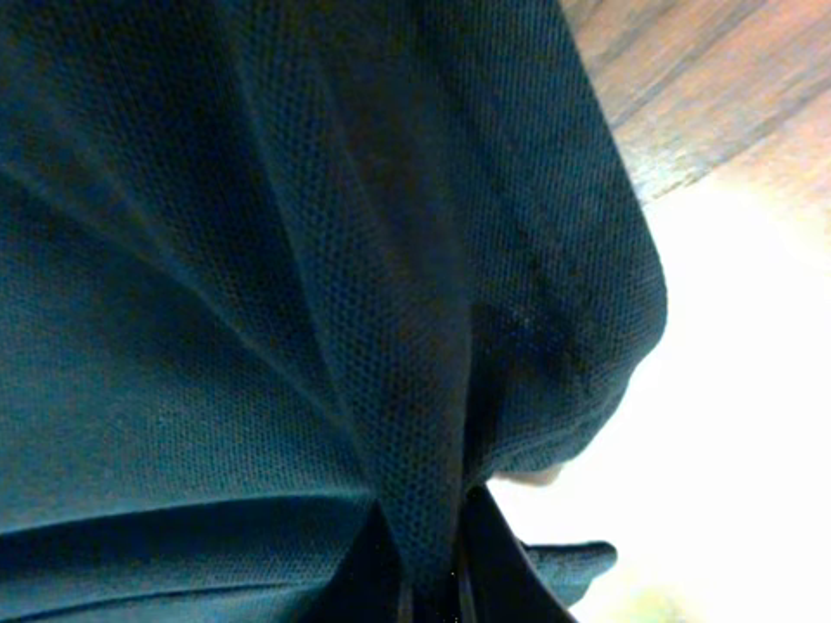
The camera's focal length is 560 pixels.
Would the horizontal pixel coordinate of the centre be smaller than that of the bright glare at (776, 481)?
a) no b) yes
b)
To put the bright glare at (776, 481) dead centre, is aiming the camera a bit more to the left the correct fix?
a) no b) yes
a)
